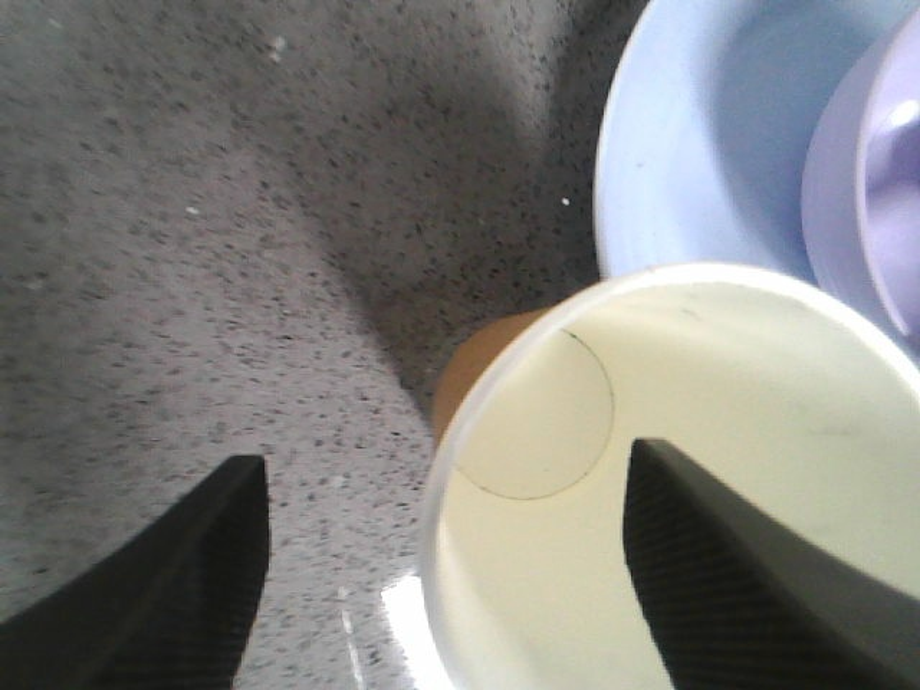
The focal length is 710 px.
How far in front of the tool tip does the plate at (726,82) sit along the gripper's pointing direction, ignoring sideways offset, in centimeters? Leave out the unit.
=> 14.6
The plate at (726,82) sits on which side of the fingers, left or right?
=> right
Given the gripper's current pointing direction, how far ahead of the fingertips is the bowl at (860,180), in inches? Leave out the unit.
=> 3.5
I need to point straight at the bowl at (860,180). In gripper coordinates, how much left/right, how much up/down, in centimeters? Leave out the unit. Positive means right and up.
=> (11.1, 3.5)
